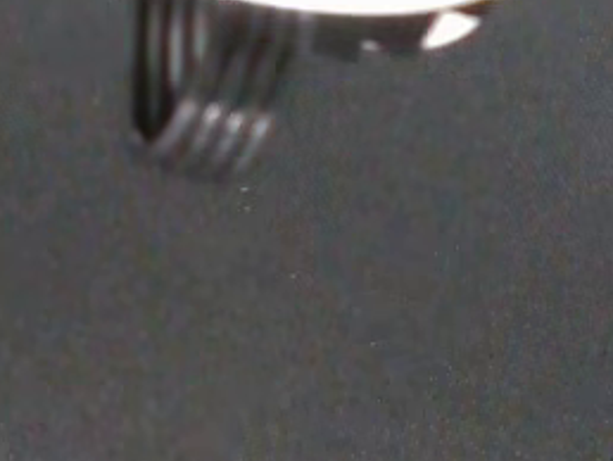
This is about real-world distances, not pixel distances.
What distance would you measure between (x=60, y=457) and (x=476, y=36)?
9.1 centimetres

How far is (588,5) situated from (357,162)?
42 mm

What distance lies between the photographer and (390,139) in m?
0.226

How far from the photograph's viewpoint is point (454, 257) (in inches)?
8.89

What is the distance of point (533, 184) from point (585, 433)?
39 mm

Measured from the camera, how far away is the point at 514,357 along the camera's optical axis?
226 millimetres

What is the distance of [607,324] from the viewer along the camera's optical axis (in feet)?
0.743

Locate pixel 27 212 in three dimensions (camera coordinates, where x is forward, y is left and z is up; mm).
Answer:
(223, 43, 3)

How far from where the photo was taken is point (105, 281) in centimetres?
22.3

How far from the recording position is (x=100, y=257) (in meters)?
0.223

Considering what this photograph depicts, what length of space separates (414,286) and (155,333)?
0.041 metres

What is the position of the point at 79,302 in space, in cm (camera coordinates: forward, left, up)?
(22.2, 3.5, -1.1)

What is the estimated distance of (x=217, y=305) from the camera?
0.223m

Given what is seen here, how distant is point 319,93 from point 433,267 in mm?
32

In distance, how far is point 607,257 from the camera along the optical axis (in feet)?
0.745

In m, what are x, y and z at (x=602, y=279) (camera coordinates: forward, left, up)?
(0.227, -0.045, -0.008)

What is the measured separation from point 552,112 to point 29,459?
9.6 centimetres

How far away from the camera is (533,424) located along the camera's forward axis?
0.225 metres
